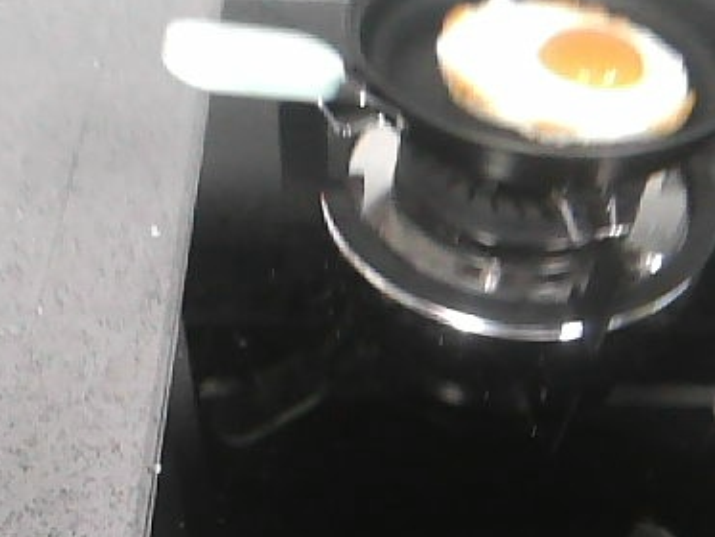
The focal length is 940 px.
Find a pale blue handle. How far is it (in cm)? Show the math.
Position in the image: (223, 58)
Endpoints: (164, 51), (343, 71)
Span in the image = sqrt((343 - 164)^2 + (71 - 51)^2) = 180 px
True span ≈ 6.1 cm
Depth = focal length * true span / span in the image = 940 * 6.1 / 180 = 31.9 cm
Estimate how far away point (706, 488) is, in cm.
34.7
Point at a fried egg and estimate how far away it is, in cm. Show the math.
Position in the image: (556, 70)
Endpoints: (440, 62), (687, 80)
Span in the image = sqrt((687 - 440)^2 + (80 - 62)^2) = 248 px
True span ≈ 9.7 cm
Depth = focal length * true span / span in the image = 940 * 9.7 / 248 = 36.8 cm
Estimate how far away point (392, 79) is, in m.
0.378
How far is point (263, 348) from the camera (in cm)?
38.5
